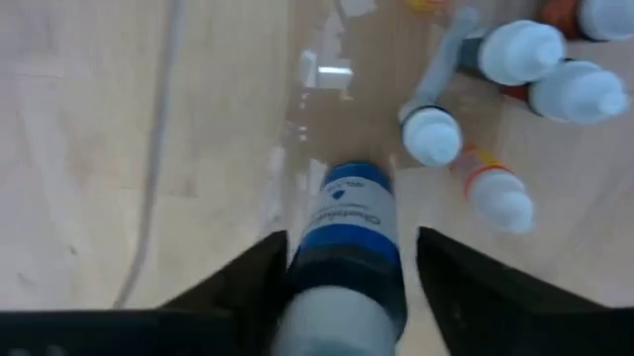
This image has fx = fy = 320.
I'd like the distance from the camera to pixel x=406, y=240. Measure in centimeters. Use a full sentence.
Relative to the camera, pixel x=406, y=240 sits at a depth of 16.4 centimetres.
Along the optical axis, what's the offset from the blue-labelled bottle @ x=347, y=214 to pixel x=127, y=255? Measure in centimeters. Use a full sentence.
The extra depth of pixel x=127, y=255 over the blue-labelled bottle @ x=347, y=214 is 9.6 centimetres.
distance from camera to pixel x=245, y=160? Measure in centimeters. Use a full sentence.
Along the camera's viewing axis, pixel x=245, y=160 is 15.8 centimetres out.
